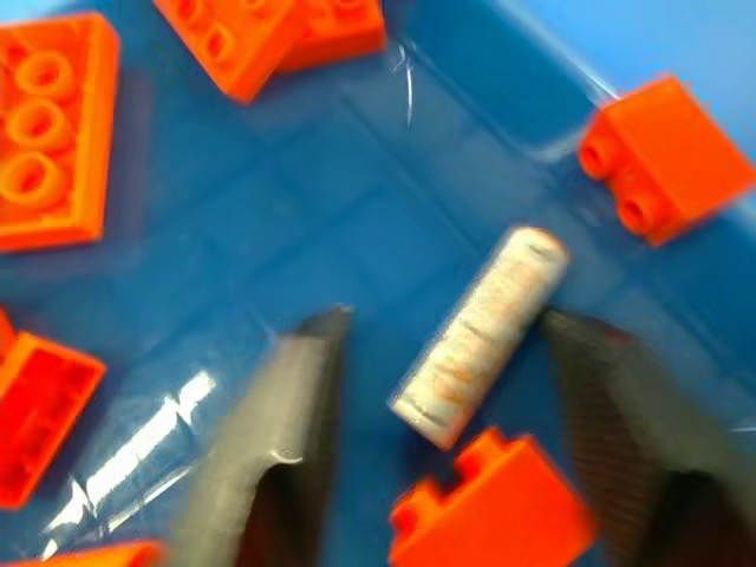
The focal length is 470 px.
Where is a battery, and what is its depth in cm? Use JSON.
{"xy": [457, 366], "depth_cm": 9.5}
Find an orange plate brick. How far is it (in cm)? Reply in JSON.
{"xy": [670, 168], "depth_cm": 9.6}
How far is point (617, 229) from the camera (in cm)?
11.3
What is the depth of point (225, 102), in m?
0.12
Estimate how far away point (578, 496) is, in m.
0.08
